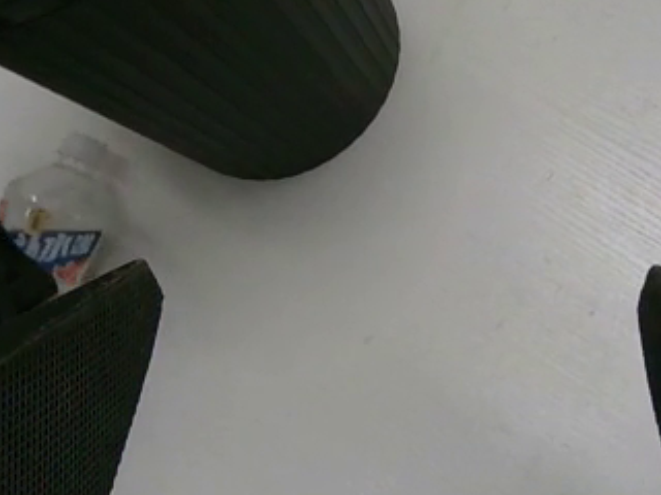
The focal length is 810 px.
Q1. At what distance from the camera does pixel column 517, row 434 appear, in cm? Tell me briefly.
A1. Relative to the camera, pixel column 517, row 434 sits at a depth of 46.0 cm.

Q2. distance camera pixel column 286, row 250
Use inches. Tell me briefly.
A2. Pixel column 286, row 250 is at a depth of 21.6 in.

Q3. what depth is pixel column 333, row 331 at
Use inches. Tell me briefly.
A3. The estimated depth of pixel column 333, row 331 from the camera is 20.5 in.

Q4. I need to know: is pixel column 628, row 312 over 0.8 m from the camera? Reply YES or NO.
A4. NO.

